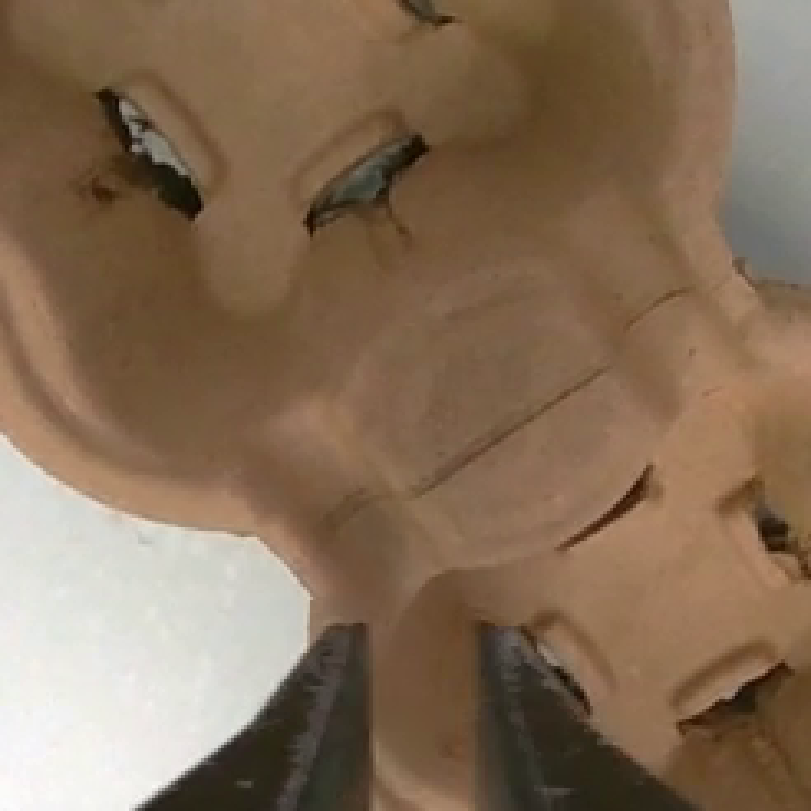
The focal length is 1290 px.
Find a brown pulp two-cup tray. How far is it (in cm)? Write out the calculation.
Position in the image: (360, 321)
Edges: (99, 496), (731, 120)
Span in pixels = √((731 − 99)² + (496 − 120)²) = 735 px
Actual span ≈ 9.3 cm
Distance from the camera = focal length × actual span / span in pixels = 1290 × 9.3 / 735 = 16.3 cm
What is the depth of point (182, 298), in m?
0.183
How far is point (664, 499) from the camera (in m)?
0.204
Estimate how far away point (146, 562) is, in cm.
23.3
